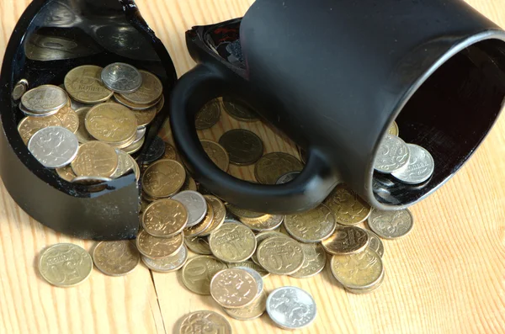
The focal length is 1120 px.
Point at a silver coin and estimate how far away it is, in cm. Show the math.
Location: (54, 146)
Edge pixels: (28, 145), (78, 148)
Apparent span = √((78 - 28)² + (148 - 145)²) = 50 px
True span ≈ 1.8 cm
Depth = focal length × true span / apparent span = 1120 × 1.8 / 50 = 40.3 cm
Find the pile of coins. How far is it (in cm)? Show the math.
Location: (91, 120)
Edge pixels: (29, 145), (162, 93)
Apparent span = √((162 - 29)² + (145 - 93)²) = 143 px
True span ≈ 5.4 cm
Depth = focal length × true span / apparent span = 1120 × 5.4 / 143 = 42.3 cm
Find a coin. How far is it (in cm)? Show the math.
Location: (65, 264)
Edge pixels: (39, 264), (92, 265)
Apparent span = √((92 - 39)² + (265 - 264)²) = 53 px
True span ≈ 1.9 cm
Depth = focal length × true span / apparent span = 1120 × 1.9 / 53 = 40.2 cm
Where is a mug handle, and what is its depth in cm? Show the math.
Location: (224, 182)
Edge pixels: (172, 98), (308, 209)
Apparent span = √((308 - 172)² + (209 - 98)²) = 176 px
True span ≈ 6.4 cm
Depth = focal length × true span / apparent span = 1120 × 6.4 / 176 = 40.7 cm
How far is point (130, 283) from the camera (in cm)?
40.5
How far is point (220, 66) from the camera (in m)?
0.42
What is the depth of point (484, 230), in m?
0.44
